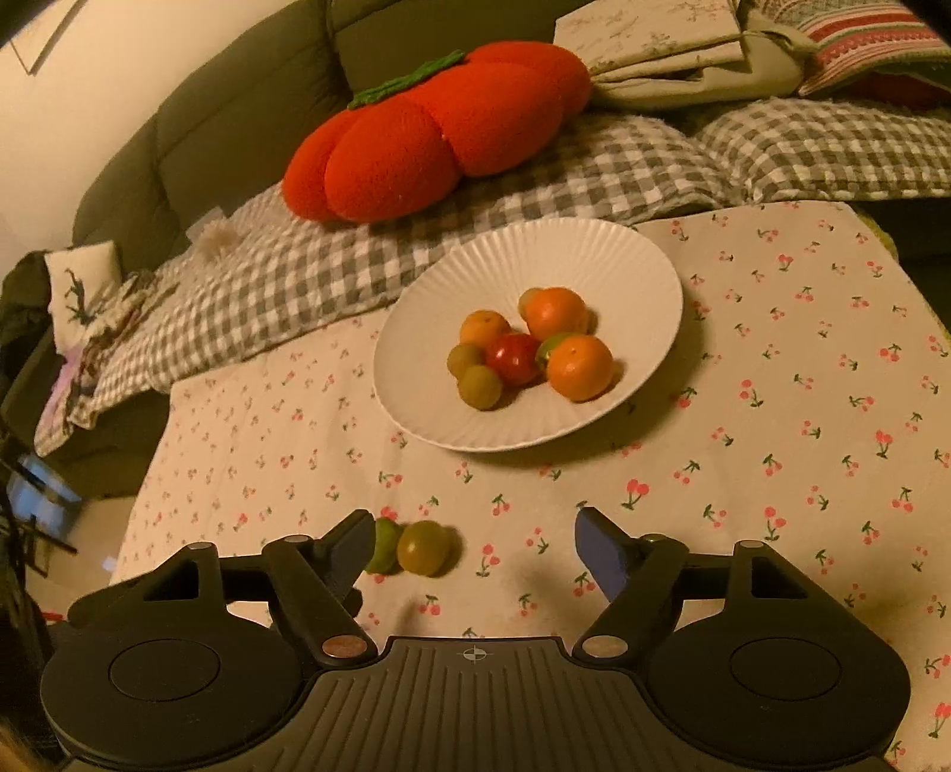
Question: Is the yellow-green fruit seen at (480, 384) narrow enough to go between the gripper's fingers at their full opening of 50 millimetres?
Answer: Yes.

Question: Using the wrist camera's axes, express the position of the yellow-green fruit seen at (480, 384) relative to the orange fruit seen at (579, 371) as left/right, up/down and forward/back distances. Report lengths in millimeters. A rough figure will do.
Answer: 50 millimetres to the left; 5 millimetres down; 37 millimetres forward.

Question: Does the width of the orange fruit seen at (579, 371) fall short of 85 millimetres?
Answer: Yes.

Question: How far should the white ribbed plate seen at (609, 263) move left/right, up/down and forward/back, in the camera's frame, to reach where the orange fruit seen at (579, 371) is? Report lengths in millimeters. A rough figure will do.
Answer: 42 millimetres to the left; 84 millimetres down; 72 millimetres back.

